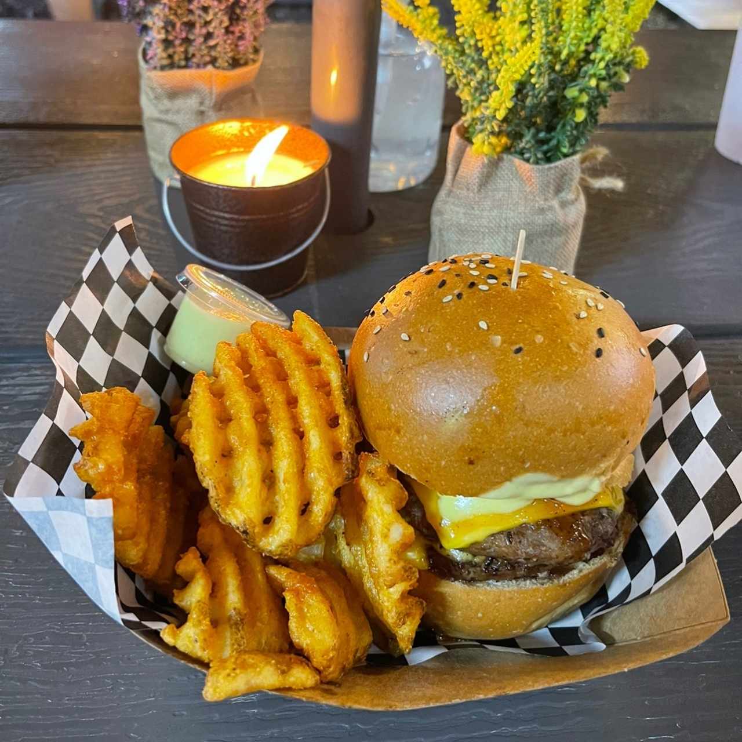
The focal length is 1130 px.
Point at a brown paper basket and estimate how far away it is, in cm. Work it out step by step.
Position in the image: (511, 670)
Opposite edges: (137, 635), (725, 617)
Span in the image = √((725 − 137)² + (635 − 617)²) = 588 px
Real span ≈ 20.4 cm
Depth = focal length × real span / span in the image = 1130 × 20.4 / 588 = 39.2 cm
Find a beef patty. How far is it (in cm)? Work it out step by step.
Position in the image: (525, 544)
Opposite edges: (427, 550), (632, 526)
Span in the image = √((632 − 427)² + (550 − 526)²) = 206 px
Real span ≈ 7.5 cm
Depth = focal length × real span / span in the image = 1130 × 7.5 / 206 = 41.1 cm
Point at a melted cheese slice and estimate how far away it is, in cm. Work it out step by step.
Position in the image: (495, 522)
Opposite edges: (427, 519), (623, 502)
Span in the image = √((623 − 427)² + (519 − 502)²) = 197 px
Real span ≈ 7.2 cm
Depth = focal length × real span / span in the image = 1130 × 7.2 / 197 = 41.3 cm
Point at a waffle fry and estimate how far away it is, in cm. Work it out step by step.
Position in the image: (273, 434)
Opposite edges: (273, 554), (275, 325)
Span in the image = √((275 − 273)² + (554 − 325)²) = 229 px
Real span ≈ 8.0 cm
Depth = focal length × real span / span in the image = 1130 × 8.0 / 229 = 39.5 cm
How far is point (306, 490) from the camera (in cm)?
38.7
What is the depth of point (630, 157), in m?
0.749
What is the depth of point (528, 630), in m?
0.427
